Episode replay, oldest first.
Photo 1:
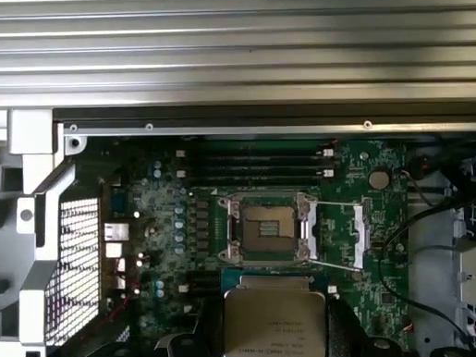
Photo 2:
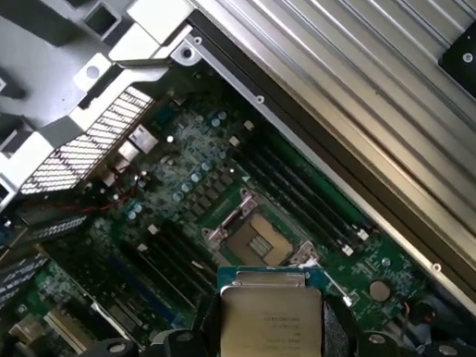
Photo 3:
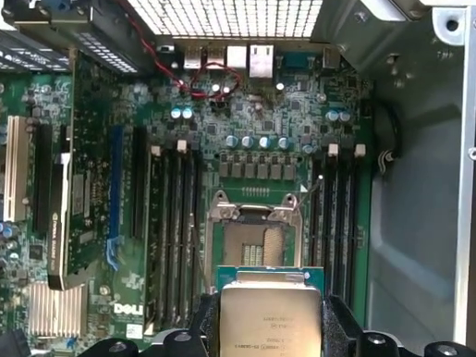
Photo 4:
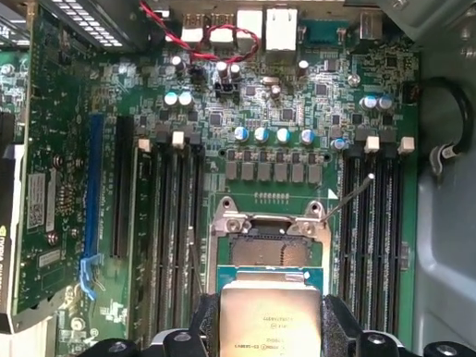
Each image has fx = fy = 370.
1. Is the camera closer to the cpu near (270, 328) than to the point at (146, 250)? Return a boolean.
True
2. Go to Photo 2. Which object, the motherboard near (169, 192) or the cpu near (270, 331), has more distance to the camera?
The motherboard
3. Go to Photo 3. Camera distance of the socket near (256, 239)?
0.292 metres
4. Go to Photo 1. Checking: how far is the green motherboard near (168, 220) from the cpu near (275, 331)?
0.261 metres
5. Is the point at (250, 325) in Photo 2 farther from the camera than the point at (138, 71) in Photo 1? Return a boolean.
False
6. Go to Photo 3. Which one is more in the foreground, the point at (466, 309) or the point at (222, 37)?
The point at (466, 309)
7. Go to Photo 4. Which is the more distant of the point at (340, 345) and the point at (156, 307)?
The point at (156, 307)
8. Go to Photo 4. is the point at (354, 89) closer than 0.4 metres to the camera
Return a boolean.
True
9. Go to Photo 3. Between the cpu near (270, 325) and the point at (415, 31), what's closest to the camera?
The cpu near (270, 325)
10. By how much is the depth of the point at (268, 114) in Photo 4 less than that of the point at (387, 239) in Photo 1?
0.107 metres
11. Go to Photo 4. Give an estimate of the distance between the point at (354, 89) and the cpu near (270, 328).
0.159 metres
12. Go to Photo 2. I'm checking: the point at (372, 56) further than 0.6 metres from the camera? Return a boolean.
False
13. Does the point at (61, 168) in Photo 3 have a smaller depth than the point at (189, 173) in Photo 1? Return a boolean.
True
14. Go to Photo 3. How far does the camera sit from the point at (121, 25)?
0.225 metres
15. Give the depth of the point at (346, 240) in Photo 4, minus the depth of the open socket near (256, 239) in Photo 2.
-0.134 metres
